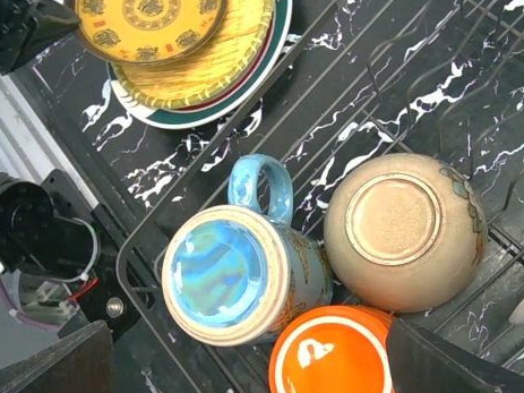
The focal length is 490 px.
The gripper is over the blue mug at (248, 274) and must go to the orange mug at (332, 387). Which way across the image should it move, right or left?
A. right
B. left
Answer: A.
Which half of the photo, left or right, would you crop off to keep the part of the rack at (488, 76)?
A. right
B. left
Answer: B.
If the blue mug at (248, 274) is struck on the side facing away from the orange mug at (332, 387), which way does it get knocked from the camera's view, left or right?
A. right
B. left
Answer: A.
